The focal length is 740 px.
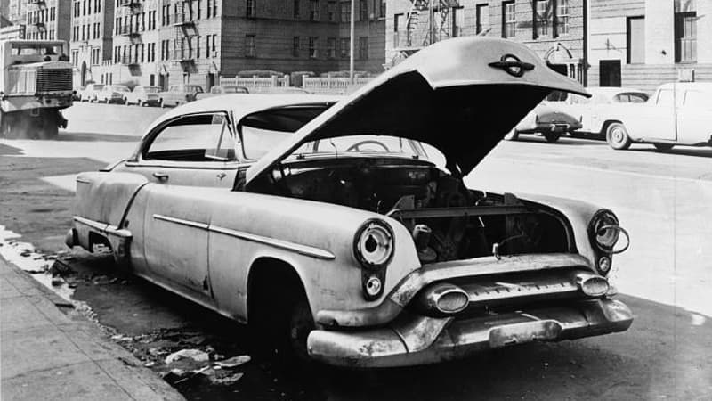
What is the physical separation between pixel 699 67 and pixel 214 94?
33.7 meters

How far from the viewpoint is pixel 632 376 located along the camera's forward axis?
4223 mm

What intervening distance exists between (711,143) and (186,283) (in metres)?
17.0

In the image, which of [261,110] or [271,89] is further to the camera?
[271,89]

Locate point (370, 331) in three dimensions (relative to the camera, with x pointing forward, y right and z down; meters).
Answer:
(3.59, 0.07, 0.63)

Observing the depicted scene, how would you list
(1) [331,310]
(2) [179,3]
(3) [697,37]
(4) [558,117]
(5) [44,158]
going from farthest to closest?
(2) [179,3], (3) [697,37], (4) [558,117], (5) [44,158], (1) [331,310]

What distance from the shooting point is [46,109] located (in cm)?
2552

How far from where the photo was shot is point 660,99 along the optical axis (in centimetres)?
2044

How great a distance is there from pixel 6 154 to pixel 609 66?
27.0m

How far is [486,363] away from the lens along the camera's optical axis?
444cm

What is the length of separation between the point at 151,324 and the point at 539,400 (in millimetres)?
2840

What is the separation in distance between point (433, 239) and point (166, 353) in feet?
6.01

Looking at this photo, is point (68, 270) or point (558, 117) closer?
point (68, 270)

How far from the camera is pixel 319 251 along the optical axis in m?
3.72

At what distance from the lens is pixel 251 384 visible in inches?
162

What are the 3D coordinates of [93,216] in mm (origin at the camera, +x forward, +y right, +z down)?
(6383, -2249, 134)

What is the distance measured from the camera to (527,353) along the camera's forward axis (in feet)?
15.2

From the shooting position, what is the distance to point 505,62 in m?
3.84

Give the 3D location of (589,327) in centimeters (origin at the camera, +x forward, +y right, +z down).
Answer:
(402, 126, 68)

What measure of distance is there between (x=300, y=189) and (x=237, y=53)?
6115 cm

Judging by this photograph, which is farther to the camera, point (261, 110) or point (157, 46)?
point (157, 46)

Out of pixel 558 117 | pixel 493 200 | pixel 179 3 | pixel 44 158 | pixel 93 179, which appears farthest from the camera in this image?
pixel 179 3

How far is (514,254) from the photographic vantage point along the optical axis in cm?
436
